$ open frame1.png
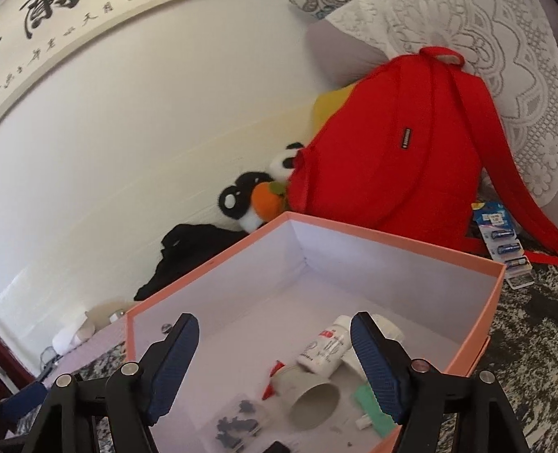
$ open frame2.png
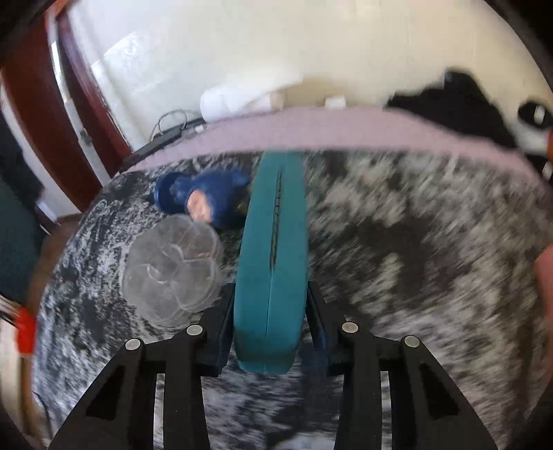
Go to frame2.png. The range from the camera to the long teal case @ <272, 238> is 10.4 centimeters.
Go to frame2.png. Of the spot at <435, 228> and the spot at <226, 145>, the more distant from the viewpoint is the spot at <226, 145>.
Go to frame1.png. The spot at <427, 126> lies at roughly 32.5 centimeters from the camera.
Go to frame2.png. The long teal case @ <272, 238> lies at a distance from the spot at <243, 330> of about 4.6 centimeters.
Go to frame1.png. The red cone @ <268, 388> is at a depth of 25.9 centimeters.
